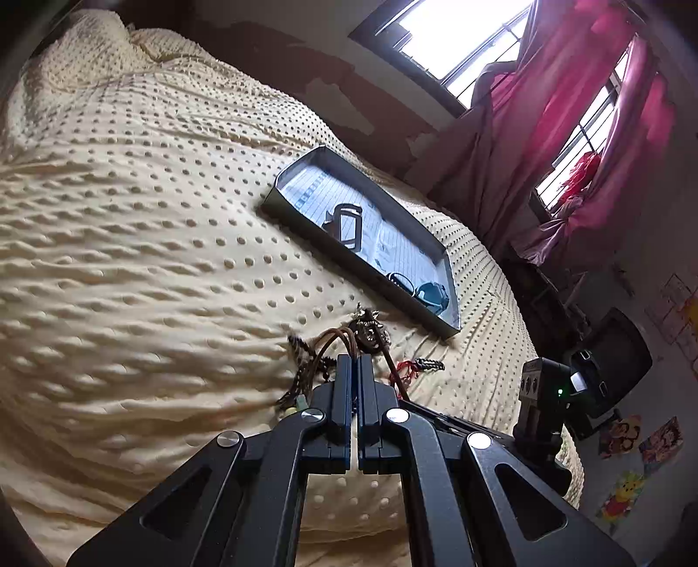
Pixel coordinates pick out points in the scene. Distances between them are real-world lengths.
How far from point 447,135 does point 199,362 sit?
1284 mm

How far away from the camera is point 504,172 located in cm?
102.5

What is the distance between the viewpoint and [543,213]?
1.252 m

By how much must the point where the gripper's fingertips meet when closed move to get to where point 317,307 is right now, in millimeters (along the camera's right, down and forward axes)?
(-31, -22, 123)

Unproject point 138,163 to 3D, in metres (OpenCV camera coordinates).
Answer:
(-0.200, -0.123, 0.170)

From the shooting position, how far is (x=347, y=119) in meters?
1.028

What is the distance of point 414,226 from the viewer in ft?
1.802

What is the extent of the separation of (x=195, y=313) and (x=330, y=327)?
0.128 meters

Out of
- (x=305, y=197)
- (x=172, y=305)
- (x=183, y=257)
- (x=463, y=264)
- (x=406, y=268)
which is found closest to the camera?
(x=172, y=305)

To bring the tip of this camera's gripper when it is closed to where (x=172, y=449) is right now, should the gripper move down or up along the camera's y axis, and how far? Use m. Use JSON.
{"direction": "down", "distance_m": 0.054}

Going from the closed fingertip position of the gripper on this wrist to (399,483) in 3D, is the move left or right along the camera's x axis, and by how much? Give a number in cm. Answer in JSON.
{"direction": "right", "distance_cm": 4.1}

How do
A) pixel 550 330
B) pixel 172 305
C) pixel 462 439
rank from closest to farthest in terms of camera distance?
pixel 462 439
pixel 172 305
pixel 550 330

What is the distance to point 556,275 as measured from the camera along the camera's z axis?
56.13 inches

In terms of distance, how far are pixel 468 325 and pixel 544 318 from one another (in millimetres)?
1152

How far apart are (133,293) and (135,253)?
0.033 m

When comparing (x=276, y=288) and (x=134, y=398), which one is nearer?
(x=134, y=398)

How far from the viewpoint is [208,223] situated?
20.3 cm

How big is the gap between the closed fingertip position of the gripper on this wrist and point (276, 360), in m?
0.081

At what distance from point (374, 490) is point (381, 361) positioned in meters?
0.138

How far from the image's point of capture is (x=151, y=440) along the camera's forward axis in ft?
0.339

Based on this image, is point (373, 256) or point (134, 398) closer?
point (134, 398)

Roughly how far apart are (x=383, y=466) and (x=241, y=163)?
368 millimetres

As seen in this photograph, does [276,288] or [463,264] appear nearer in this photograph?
[276,288]

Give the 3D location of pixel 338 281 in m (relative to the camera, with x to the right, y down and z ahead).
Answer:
(-0.014, -0.014, 0.305)

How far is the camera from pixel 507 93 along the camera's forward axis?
88.4 cm

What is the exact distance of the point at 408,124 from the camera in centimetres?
103.2

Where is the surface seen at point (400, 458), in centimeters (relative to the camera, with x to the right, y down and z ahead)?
(1.5, 4.8, 6.7)
